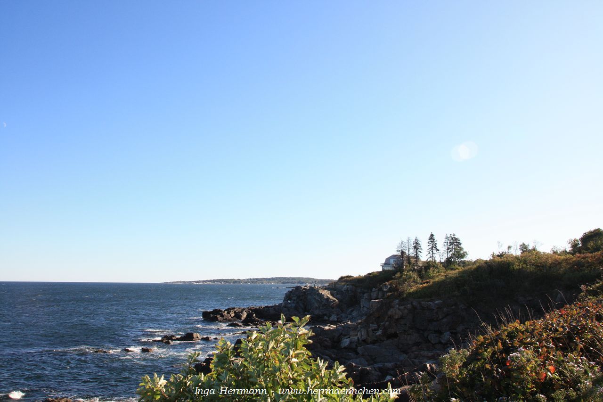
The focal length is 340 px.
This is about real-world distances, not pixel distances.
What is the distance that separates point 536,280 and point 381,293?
19.2 metres

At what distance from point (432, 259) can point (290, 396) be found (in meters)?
68.3

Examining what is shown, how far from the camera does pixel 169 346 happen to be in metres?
38.3

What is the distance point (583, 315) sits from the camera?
8930mm

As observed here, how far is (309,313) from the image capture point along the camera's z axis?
56406 millimetres

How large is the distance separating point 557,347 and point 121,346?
42422mm

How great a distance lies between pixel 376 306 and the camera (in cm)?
3291

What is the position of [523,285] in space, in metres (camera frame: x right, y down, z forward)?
(18.31, 6.95, 28.00)

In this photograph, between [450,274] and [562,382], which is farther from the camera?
[450,274]

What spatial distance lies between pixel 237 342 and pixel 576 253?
113 feet

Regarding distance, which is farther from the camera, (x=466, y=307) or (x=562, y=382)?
(x=466, y=307)

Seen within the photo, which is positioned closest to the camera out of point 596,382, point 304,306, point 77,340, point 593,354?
point 596,382

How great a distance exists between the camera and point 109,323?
55.9 meters

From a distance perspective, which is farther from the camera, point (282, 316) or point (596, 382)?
point (596, 382)

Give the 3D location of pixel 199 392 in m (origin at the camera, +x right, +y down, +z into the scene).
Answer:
(-1.42, 2.66, 4.71)

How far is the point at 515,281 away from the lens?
28.9 m

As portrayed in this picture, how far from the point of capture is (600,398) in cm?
535

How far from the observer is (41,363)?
1238 inches

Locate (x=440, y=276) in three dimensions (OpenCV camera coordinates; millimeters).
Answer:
(14834, 8082, 36188)

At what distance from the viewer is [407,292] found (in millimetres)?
33312

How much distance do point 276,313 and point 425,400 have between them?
182 feet

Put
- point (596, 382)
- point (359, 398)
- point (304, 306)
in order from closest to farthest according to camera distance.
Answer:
point (359, 398)
point (596, 382)
point (304, 306)

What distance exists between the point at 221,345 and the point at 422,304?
27.6 m
